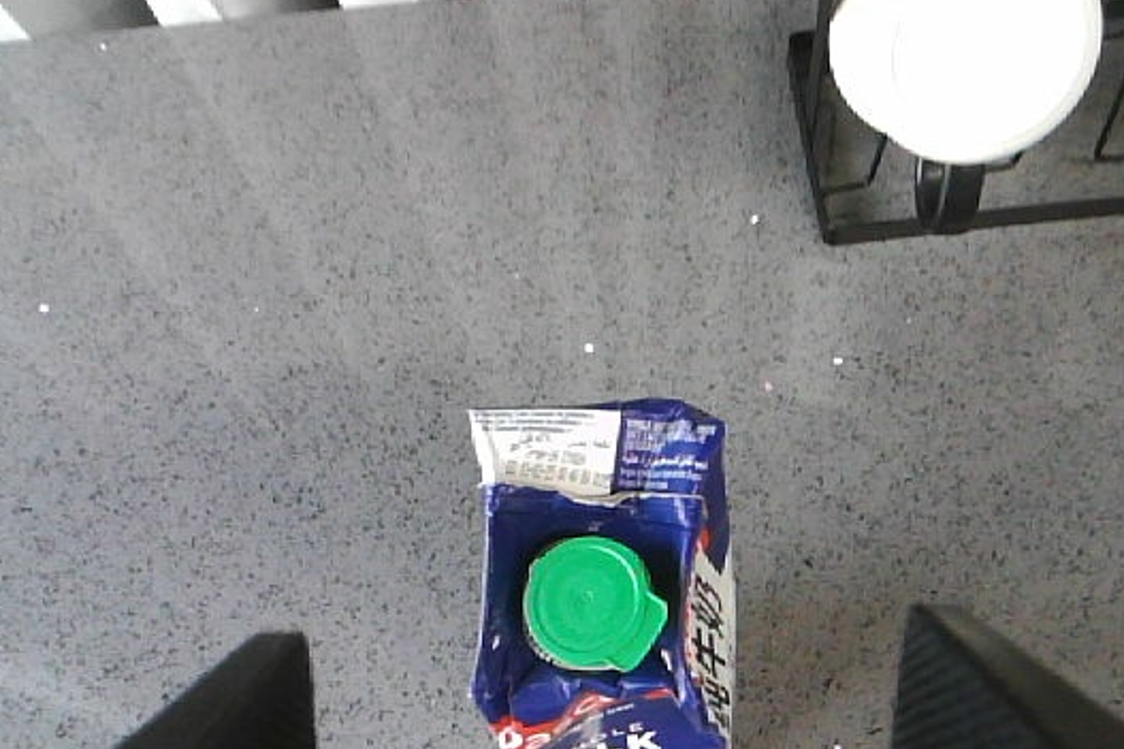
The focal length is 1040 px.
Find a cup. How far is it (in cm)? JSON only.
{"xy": [962, 54], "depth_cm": 38.5}
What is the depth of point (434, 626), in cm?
44.6
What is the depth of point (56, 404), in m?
0.501
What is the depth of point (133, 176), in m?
0.559
